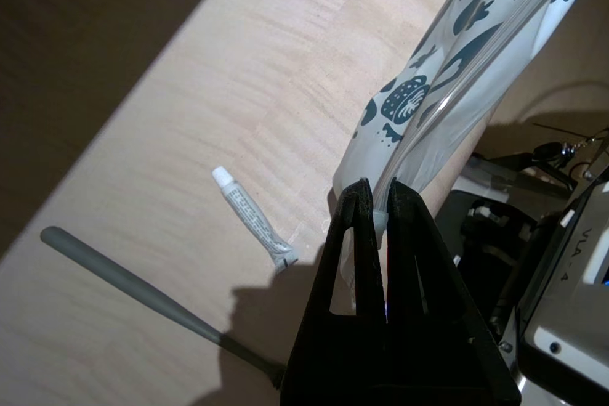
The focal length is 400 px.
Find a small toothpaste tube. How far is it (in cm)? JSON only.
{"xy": [281, 250], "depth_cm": 24.0}
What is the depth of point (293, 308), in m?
0.243
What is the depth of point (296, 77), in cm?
26.3
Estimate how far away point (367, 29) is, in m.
0.273
